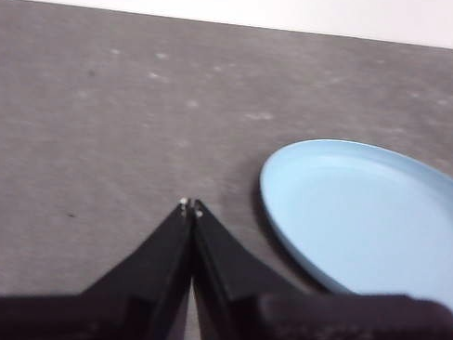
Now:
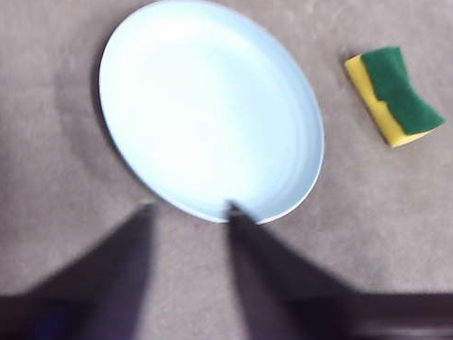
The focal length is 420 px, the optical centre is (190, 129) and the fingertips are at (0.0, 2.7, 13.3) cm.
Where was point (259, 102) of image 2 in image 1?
[434, 226]
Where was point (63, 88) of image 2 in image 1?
[229, 206]
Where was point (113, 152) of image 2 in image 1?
[282, 257]
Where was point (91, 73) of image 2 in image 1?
[251, 196]
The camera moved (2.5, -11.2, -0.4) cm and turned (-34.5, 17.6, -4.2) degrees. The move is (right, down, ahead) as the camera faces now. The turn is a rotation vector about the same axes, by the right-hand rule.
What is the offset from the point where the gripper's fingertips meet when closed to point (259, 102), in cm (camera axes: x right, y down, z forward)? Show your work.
Match in image 1: (434, 226)
Lens distortion: small
Without the rotation = (434, 226) rotated by (34.5, -17.6, 4.2) degrees = (288, -22)
Disparity in y = -22 − 102 = -124 px
Pixels from centre = -22 − 129 = -151 px
Depth = (focal length × move down − pixels from centre × move ahead) / disparity = (420 × (-11.2) − (-151) × (-0.4)) / (-124) = (-4704 − 60.4) / (-124) = -4764.4 / (-124) = 38.4 cm
Right of the camera = (x − centre x) × depth / focal length = (259 − 190) × 38.4 / 420 = 6.3 cm
Down from the camera = (y − centre y) × depth / focal length = (102 − 129) × 38.4 / 420 = -2.5 cm
Offset = (right, down, depth) − fingertips = (6.3, -2.5, 38.4) − (0.0, 2.7, 13.3) = (6.3, -5.2, 25.1) cm
If I closed now, would that point be between the fingertips? no
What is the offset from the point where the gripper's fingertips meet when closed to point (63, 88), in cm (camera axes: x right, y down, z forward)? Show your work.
Match in image 1: (229, 206)
Lens distortion: small
Without the rotation = (229, 206) rotated by (34.5, -17.6, 4.2) degrees = (96, -65)
Disparity in y = -65 − 88 = -153 px
Pixels from centre = -65 − 129 = -194 px
Depth = (focal length × move down − pixels from centre × move ahead) / disparity = (420 × (-11.2) − (-194) × (-0.4)) / (-153) = (-4704 − 77.6) / (-153) = -4781.6 / (-153) = 31.3 cm
Right of the camera = (x − centre x) × depth / focal length = (63 − 190) × 31.3 / 420 = -9.5 cm
Down from the camera = (y − centre y) × depth / focal length = (88 − 129) × 31.3 / 420 = -3.1 cm
Offset = (right, down, depth) − fingertips = (-9.5, -3.1, 31.3) − (0.0, 2.7, 13.3) = (-9.5, -5.8, 18.0) cm
If I closed now, would that point be between the fingertips? no
